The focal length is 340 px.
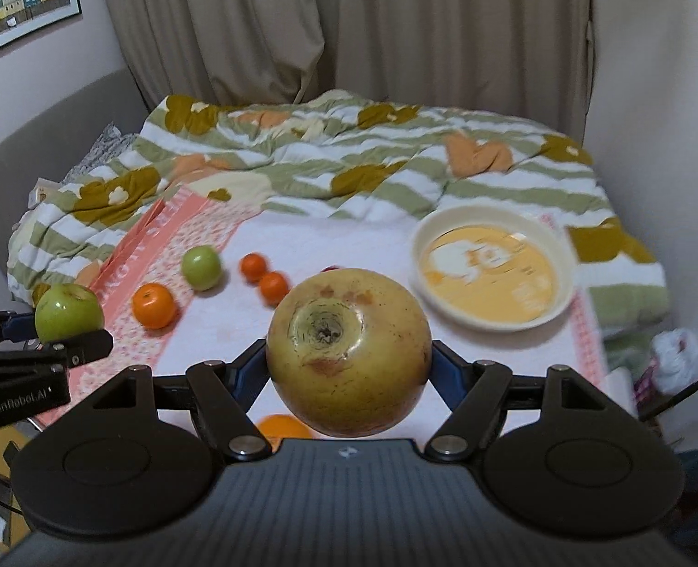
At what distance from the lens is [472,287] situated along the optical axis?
366 millimetres

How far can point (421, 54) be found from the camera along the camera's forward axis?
3.812 feet

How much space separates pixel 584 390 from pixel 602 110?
1.36m

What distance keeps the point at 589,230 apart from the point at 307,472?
0.71 m

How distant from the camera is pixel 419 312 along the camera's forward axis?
0.12m

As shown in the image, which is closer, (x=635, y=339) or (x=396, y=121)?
(x=635, y=339)

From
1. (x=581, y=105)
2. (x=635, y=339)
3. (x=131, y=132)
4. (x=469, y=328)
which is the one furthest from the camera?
(x=131, y=132)

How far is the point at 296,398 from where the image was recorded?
4.37 inches

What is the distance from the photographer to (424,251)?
0.40 m

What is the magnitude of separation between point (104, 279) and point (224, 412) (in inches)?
18.79

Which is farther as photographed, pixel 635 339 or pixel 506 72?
pixel 506 72

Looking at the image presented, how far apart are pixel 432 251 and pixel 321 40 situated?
1138mm

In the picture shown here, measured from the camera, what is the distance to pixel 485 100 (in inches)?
49.04

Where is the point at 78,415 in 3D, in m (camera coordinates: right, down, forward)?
(-0.060, 0.031, 0.055)

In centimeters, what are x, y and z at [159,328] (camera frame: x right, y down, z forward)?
(-22.9, 5.8, 37.1)

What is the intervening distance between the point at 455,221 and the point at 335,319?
14.00 inches

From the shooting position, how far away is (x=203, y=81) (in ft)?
4.30

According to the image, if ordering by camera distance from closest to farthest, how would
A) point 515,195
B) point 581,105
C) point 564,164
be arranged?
point 515,195 → point 564,164 → point 581,105

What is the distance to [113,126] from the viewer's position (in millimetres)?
1210

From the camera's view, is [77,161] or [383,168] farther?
[77,161]

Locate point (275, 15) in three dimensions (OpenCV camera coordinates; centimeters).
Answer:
(-28.6, -104.0, 102.1)

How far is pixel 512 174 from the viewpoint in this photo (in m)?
0.84

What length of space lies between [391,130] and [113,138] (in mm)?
1229
